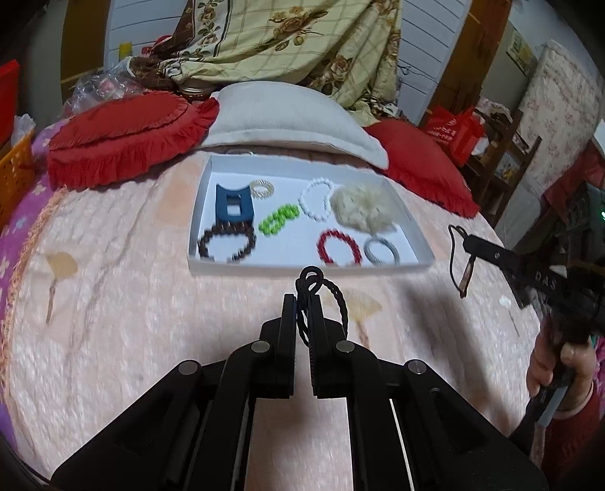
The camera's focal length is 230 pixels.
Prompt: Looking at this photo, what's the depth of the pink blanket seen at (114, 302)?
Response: 18.6 cm

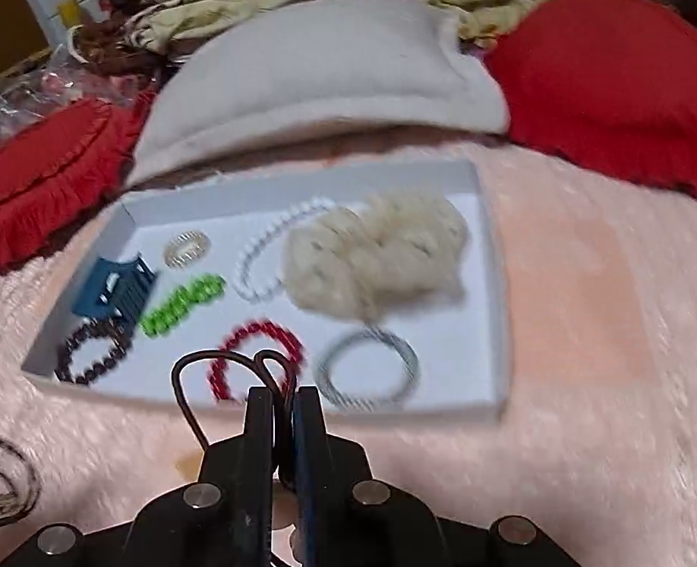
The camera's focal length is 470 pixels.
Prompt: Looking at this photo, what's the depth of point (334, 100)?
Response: 40.5 cm

